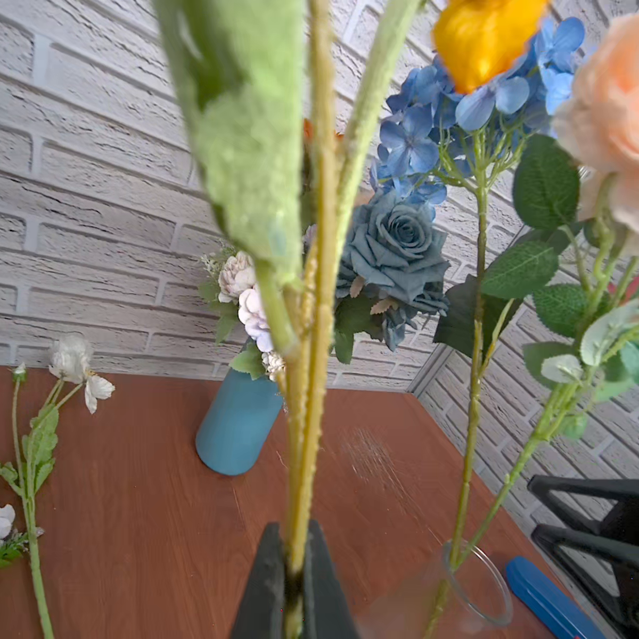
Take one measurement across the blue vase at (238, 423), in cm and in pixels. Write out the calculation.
Real size ≈ 8.8 cm
Edges: (209, 409), (267, 437)
Size in pixels = √((267 - 209)² + (437 - 409)²) = 64 px
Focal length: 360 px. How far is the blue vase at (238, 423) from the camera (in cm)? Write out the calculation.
Distance = focal length × real size / size in pixels = 360 × 8.8 / 64 = 49.5 cm
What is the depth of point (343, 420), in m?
0.755
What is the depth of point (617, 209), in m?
0.158
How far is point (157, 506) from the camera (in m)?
0.454
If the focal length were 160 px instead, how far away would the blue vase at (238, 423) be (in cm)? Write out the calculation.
Distance = focal length × real size / size in pixels = 160 × 8.8 / 64 = 22.0 cm
